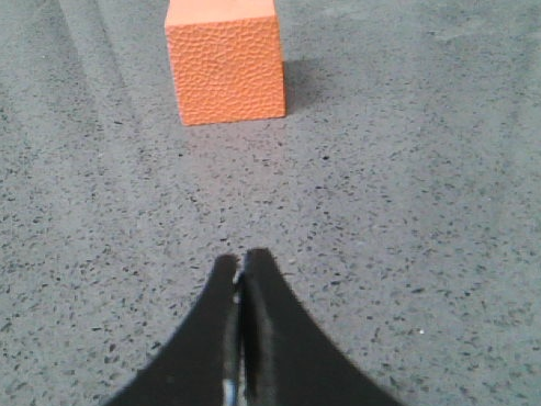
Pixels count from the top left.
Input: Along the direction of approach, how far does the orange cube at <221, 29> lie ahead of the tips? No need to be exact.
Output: 18 centimetres
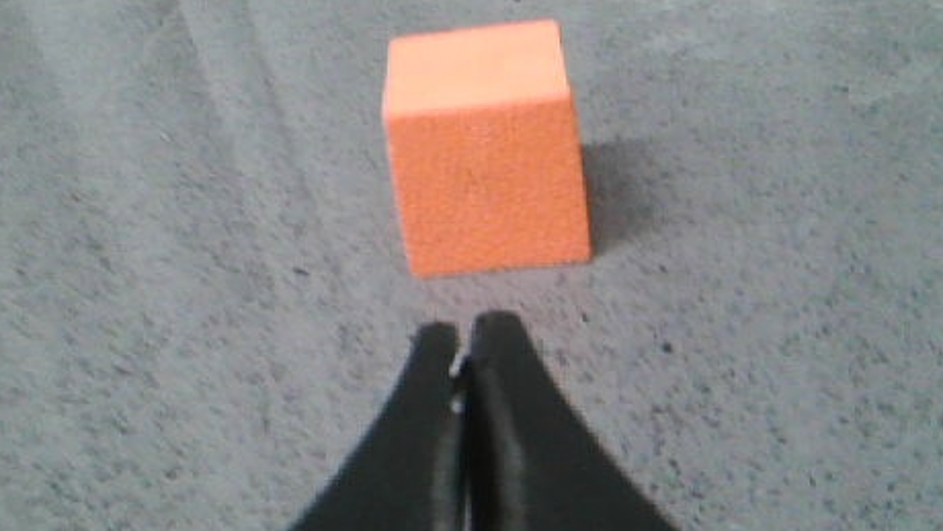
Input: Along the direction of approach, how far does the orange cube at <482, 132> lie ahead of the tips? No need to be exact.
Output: 19 centimetres
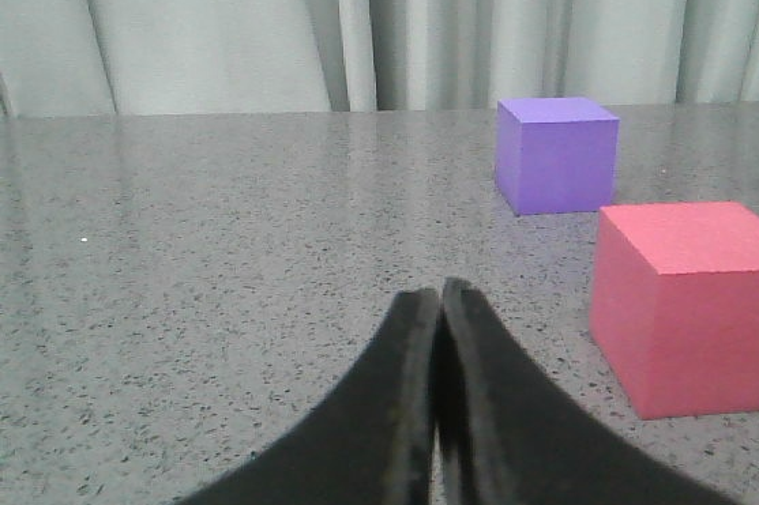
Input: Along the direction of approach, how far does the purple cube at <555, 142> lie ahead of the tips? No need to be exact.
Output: 29 centimetres
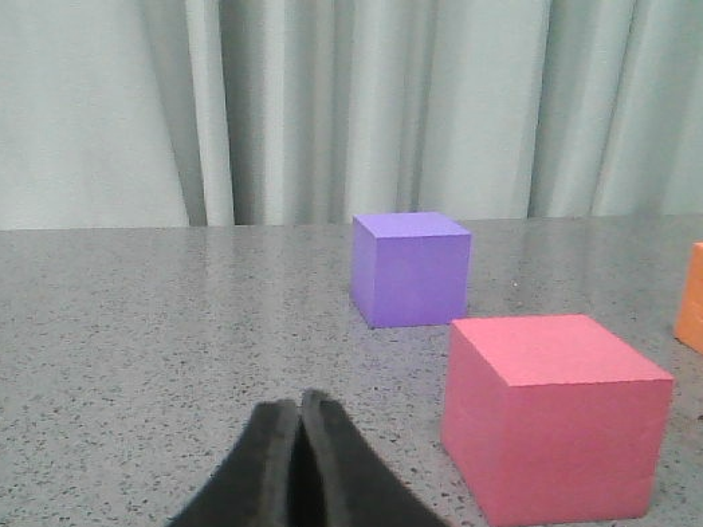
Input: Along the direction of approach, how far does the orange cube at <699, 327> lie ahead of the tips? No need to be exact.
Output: 25 centimetres
